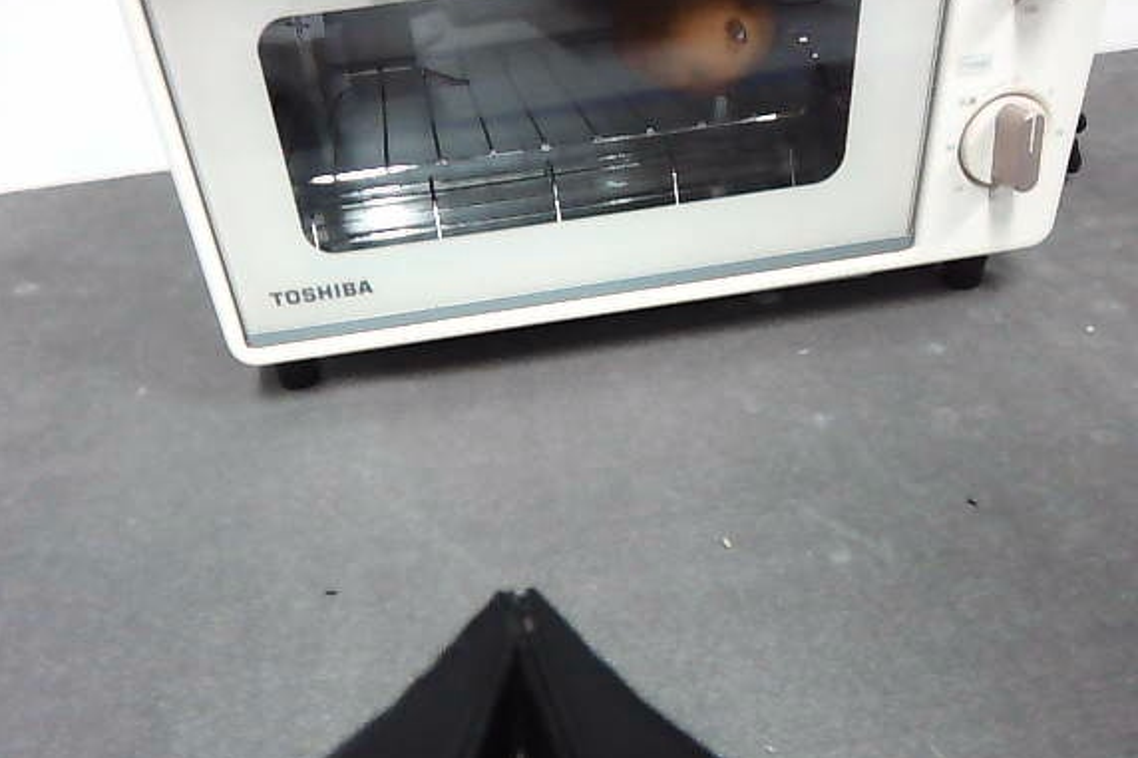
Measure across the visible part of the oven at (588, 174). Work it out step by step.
True size ≈ 36.2 cm
Edges: (172, 174), (1065, 174)
Apparent size = 1065 - 172 = 893 px
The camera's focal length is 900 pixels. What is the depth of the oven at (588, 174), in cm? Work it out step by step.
Depth = focal length * true size / apparent size = 900 * 36.2 / 893 = 36.5 cm
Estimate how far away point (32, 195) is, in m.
0.708
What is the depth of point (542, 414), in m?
0.377
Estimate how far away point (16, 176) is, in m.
0.721
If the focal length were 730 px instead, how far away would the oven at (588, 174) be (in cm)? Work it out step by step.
Depth = focal length * true size / apparent size = 730 * 36.2 / 893 = 29.6 cm
